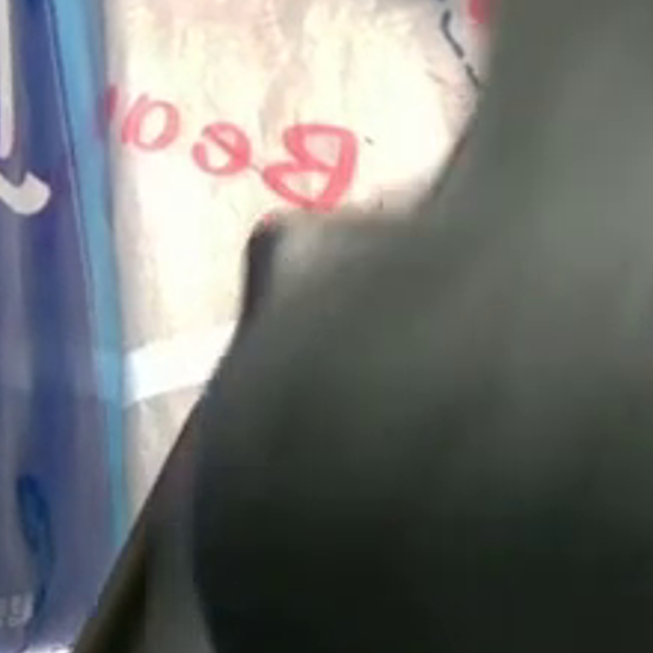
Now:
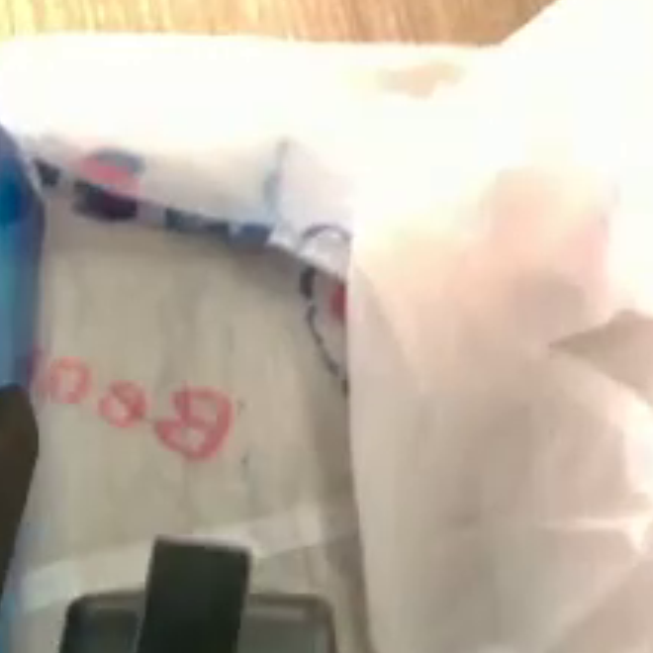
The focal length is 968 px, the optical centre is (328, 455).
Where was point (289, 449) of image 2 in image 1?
[430, 190]
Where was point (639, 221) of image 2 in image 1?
out of view
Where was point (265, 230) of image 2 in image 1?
out of view
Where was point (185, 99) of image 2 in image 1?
out of view
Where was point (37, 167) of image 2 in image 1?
out of view
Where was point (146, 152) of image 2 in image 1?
out of view
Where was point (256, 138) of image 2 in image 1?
out of view
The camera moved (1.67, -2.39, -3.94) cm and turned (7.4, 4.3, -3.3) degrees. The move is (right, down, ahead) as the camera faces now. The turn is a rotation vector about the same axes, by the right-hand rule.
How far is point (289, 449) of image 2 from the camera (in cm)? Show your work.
Match in image 1: (430, 190)
Lens distortion: small
Corrected for the turn = (430, 190) rotated by (-7.4, -4.3, 3.3) degrees = (366, 326)
Disparity in y = 326 - 449 = -123 px
Pixels from centre = 326 - 455 = -129 px
Depth = (focal length · move down - pixels from centre · move ahead) / disparity = (968 · (-2.39) - (-129) · (-3.94)) / (-123) = (-2313.52 - 508.26) / (-123) = -2821.78 / (-123) = 22.9 cm
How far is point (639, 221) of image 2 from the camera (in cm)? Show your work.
Match in image 1: out of view, so can't triangulate
Depth by eye ≈ 20.6 cm
